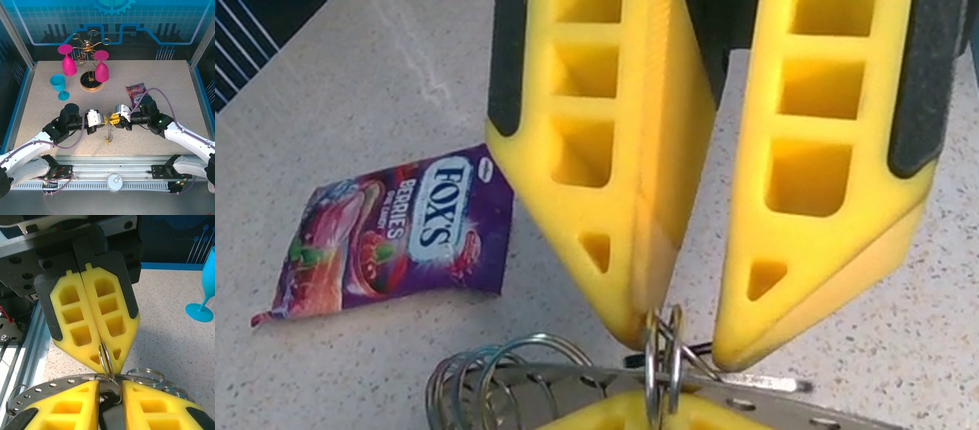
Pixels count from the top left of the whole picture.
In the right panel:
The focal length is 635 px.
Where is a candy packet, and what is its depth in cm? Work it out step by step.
Pixel: (389, 235)
Edge pixels: (291, 243), (511, 216)
Apparent size = √((511 − 291)² + (243 − 216)²) = 222 px
Real size ≈ 14.9 cm
Distance from the camera = focal length × real size / apparent size = 635 × 14.9 / 222 = 42.6 cm
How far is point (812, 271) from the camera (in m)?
0.083
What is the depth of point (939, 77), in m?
0.078
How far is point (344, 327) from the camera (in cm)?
40.4
